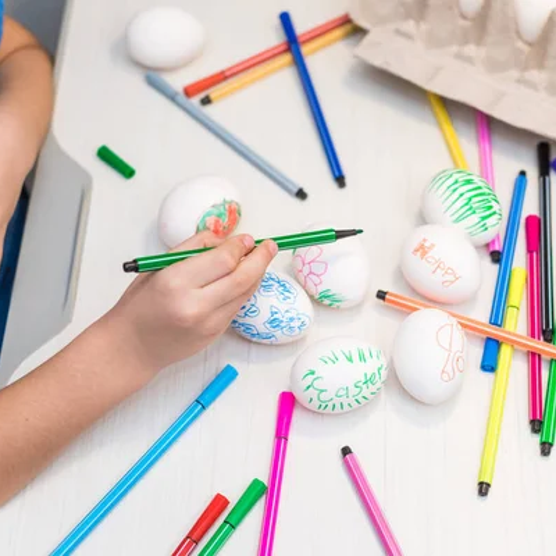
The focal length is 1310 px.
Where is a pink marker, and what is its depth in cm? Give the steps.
Pixel: (533, 320)
Opposite edges: (533, 214), (535, 431)
Size in pixels = √((535 − 533)² + (431 − 214)²) = 217 px
True size ≈ 13.2 cm
Distance = focal length × true size / size in pixels = 1310 × 13.2 / 217 = 79.7 cm
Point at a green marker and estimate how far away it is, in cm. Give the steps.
Pixel: (278, 241)
Opposite edges: (123, 266), (362, 232)
Size in pixels = √((362 − 123)² + (266 − 232)²) = 241 px
True size ≈ 13.7 cm
Distance = focal length × true size / size in pixels = 1310 × 13.7 / 241 = 74.5 cm
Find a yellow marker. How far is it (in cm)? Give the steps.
Pixel: (501, 382)
Opposite edges: (481, 494), (520, 268)
Size in pixels = √((520 − 481)² + (494 − 268)²) = 229 px
True size ≈ 13.2 cm
Distance = focal length × true size / size in pixels = 1310 × 13.2 / 229 = 75.5 cm
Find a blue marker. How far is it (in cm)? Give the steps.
Pixel: (505, 273)
Opposite edges: (487, 371), (523, 170)
Size in pixels = √((523 − 487)² + (371 − 170)²) = 204 px
True size ≈ 12.5 cm
Distance = focal length × true size / size in pixels = 1310 × 12.5 / 204 = 80.3 cm
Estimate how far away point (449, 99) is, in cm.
89.0
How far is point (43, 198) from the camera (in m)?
0.838
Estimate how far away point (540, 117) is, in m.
0.864
